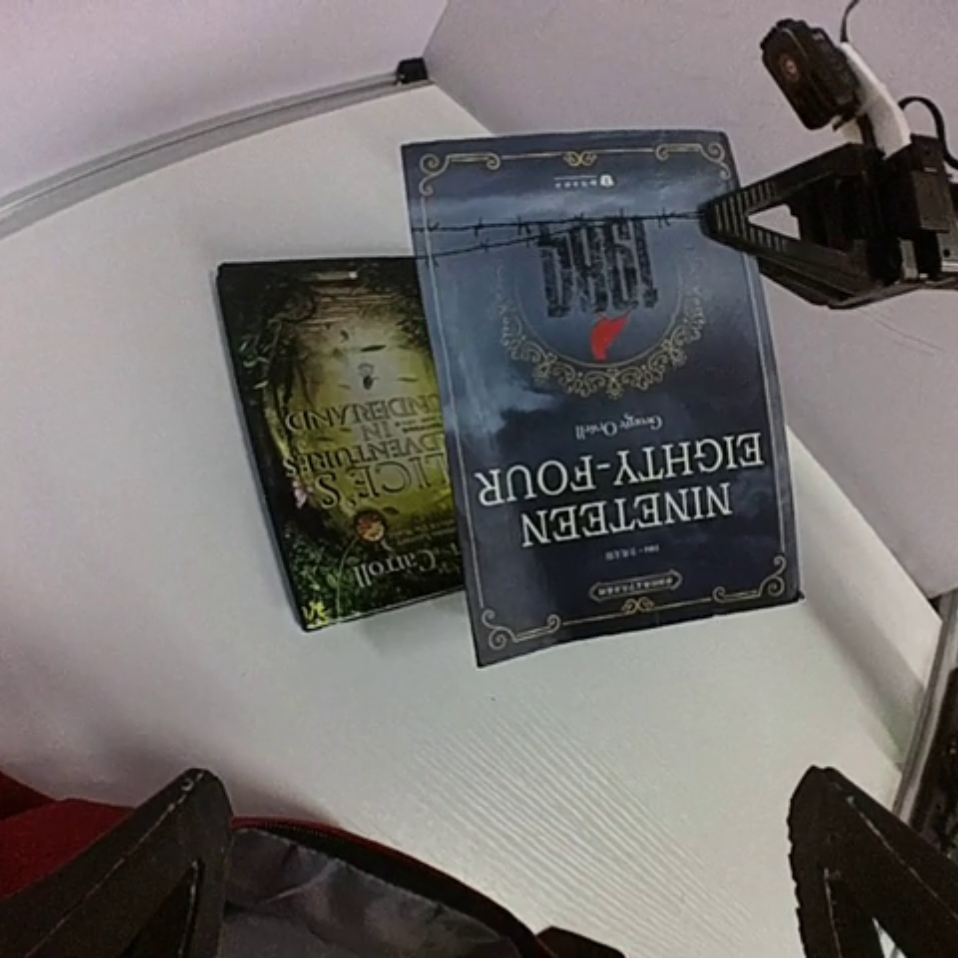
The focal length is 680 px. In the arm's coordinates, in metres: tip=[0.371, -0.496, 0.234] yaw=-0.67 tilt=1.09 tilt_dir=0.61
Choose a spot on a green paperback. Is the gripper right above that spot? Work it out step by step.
Green paperback: at (326, 470)
Spot straight below the gripper: (309, 823)
Offset right in the image ~ -0.003 m
Offset up in the image ~ 0.173 m
Image right, in the arm's axes = (cos(yaw), sin(yaw)) = (cos(-0.67), sin(-0.67)) = (0.784, -0.621)
Image up, in the arm's axes = (-sin(yaw), cos(yaw)) = (0.621, 0.784)
Move = offset right * image right + offset up * image up = -0.003 * (0.784, -0.621) + 0.173 * (0.621, 0.784) = (0.105, 0.137) m
Goal = tip + move = (0.371, -0.496) + (0.105, 0.137) = (0.476, -0.359) m
Distance to move = sqrt(0.105**2 + 0.137**2) = 0.173 m
Lined up (within 0.02 m)? 0.173 >= 0.02, so no
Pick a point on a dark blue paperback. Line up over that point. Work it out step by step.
Dark blue paperback: at (599, 400)
Spot straight below the gripper: (309, 823)
Offset right in the image ~ 0.076 m
Offset up in the image ~ 0.158 m
Image right, in the arm's axes = (cos(yaw), sin(yaw)) = (cos(-0.67), sin(-0.67)) = (0.784, -0.621)
Image up, in the arm's axes = (-sin(yaw), cos(yaw)) = (0.621, 0.784)
Move = offset right * image right + offset up * image up = 0.076 * (0.784, -0.621) + 0.158 * (0.621, 0.784) = (0.158, 0.077) m
Goal = tip + move = (0.371, -0.496) + (0.158, 0.077) = (0.529, -0.419) m
Distance to move = sqrt(0.158**2 + 0.077**2) = 0.176 m
Lined up before moving (within 0.02 m)? 0.176 >= 0.02, so no
